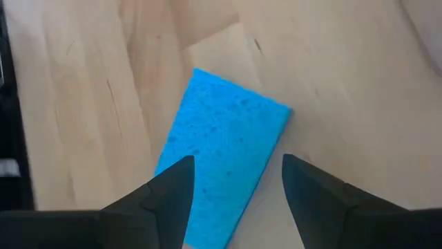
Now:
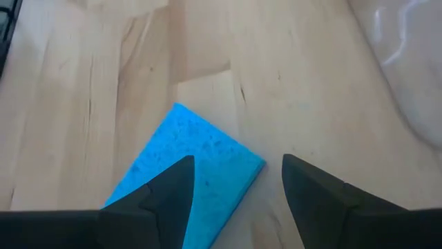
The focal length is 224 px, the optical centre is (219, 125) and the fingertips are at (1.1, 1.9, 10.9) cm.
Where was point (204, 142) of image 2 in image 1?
[231, 102]
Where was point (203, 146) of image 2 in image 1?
[230, 107]
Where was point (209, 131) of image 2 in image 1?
[233, 91]
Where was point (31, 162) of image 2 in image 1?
[75, 150]
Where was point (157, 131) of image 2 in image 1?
[182, 100]
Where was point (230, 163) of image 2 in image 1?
[259, 118]
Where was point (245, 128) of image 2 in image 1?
[267, 79]
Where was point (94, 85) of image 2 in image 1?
[106, 64]
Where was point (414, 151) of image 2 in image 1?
out of view
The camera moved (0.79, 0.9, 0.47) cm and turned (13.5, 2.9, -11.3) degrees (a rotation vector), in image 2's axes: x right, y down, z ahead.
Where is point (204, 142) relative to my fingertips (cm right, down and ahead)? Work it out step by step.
Match in image 1: (231, 102)
Lens distortion: small
With the camera's turn undone = (231, 102) rotated by (-13.5, -2.9, 11.3) degrees = (219, 156)
Disparity in x = 219 − 204 = 15 px
Pixels from centre = 219 − 219 = 0 px
Depth = (focal length × move right − pixels from centre × move ahead) ÷ disparity = (224 × 0.79 − 0 × 0.47) ÷ 15 = (176.96 − 0) ÷ 15 = 176.96 ÷ 15 = 11.8 cm
Right of the camera = (x − centre x) × depth ÷ focal length = (204 − 219) × 11.8 ÷ 224 = -0.8 cm
Down from the camera = (y − centre y) × depth ÷ focal length = (142 − 125) × 11.8 ÷ 224 = 0.9 cm
Offset = (right, down, depth) − fingertips = (-0.8, 0.9, 11.8) − (1.1, 1.9, 10.9) = (-1.9, -1.0, 0.9) cm
Would the fingertips close on that exact spot? maybe
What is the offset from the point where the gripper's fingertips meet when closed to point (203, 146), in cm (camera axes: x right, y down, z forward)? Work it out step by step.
Match in image 1: (230, 107)
Lens distortion: small
With the camera's turn undone = (230, 107) rotated by (-13.5, -2.9, 11.3) degrees = (217, 161)
Disparity in y = 161 − 146 = 15 px
Pixels from centre = 161 − 125 = 36 px
Depth = (focal length × move down − pixels from centre × move ahead) ÷ disparity = (224 × 0.9 − 36 × 0.47) ÷ 15 = (201.6 − 16.92) ÷ 15 = 184.68 ÷ 15 = 12.3 cm
Right of the camera = (x − centre x) × depth ÷ focal length = (203 − 219) × 12.3 ÷ 224 = -0.9 cm
Down from the camera = (y − centre y) × depth ÷ focal length = (146 − 125) × 12.3 ÷ 224 = 1.2 cm
Offset = (right, down, depth) − fingertips = (-0.9, 1.2, 12.3) − (1.1, 1.9, 10.9) = (-2.0, -0.7, 1.4) cm
Would the fingertips close on that exact spot? no
